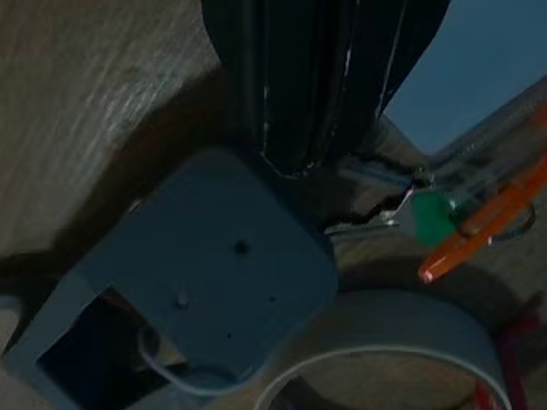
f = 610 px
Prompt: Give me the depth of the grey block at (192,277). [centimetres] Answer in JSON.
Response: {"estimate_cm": 17.0}

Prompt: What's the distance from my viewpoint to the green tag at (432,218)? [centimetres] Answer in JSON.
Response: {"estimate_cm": 18.1}

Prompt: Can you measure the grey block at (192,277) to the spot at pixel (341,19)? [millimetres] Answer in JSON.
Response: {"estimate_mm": 112}

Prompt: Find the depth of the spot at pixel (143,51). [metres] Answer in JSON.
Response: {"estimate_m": 0.165}

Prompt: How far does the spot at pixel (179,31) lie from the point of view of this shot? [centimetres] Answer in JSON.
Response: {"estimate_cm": 16.1}

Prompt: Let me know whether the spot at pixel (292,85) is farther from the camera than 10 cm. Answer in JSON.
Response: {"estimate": false}

